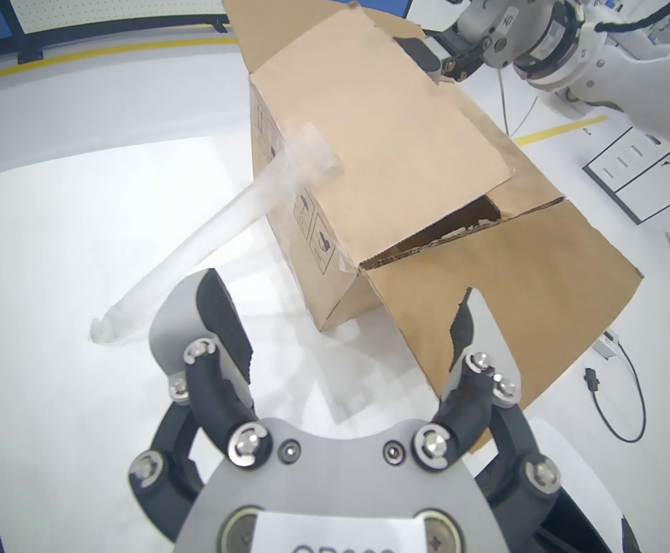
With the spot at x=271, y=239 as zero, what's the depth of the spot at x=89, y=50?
95.9 cm.
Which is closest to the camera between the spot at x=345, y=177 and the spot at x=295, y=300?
The spot at x=345, y=177.
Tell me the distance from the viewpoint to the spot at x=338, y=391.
28.4 cm.
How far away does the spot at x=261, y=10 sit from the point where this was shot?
26.0 cm.
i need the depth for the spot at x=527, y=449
6.8 cm.
